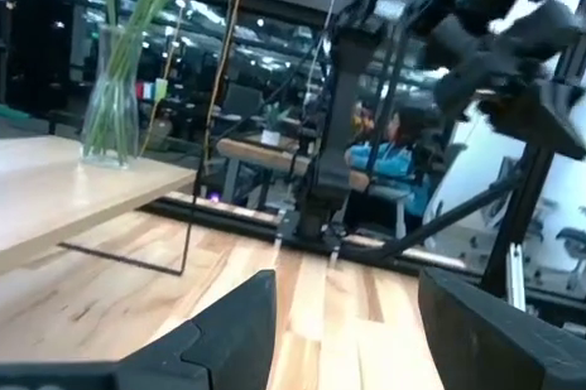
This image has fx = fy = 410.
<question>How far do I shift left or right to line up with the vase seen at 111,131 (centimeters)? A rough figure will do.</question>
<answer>Maybe 23 cm to the left.</answer>
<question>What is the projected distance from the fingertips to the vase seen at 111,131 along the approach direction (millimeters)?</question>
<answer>The vase seen at 111,131: 353 mm.</answer>
